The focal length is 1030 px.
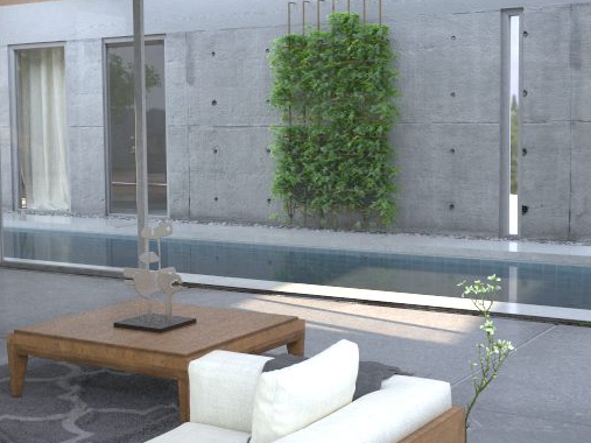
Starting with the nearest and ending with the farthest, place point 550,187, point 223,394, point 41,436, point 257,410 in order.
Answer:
1. point 257,410
2. point 223,394
3. point 41,436
4. point 550,187

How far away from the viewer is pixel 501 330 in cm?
674

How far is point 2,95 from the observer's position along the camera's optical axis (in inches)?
373

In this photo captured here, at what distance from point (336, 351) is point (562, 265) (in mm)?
7161

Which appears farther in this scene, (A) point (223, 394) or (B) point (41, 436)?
(B) point (41, 436)

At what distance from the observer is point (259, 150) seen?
511 inches

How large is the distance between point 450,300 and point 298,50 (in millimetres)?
5352

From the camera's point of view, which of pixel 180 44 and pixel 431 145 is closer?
pixel 431 145

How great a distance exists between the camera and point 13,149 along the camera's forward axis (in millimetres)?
9456

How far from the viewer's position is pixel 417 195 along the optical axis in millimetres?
11954

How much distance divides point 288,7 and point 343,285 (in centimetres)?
469

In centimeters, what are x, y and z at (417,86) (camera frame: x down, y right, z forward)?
(-153, 138, 1182)

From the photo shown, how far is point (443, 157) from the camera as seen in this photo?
11.8m

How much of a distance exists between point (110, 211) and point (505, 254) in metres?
4.02

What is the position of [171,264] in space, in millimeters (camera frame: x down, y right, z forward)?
(422, -1227, 10207)

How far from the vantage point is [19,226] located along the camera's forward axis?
9.51 metres

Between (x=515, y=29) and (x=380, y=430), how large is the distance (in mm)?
8942

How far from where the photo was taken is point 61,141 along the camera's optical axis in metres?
9.15

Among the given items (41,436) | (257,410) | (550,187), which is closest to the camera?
(257,410)

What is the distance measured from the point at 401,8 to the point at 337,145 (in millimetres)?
1717

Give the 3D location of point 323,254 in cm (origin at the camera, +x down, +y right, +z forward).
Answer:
(34, 29, 1083)

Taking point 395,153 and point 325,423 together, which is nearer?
point 325,423

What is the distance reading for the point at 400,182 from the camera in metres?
12.0
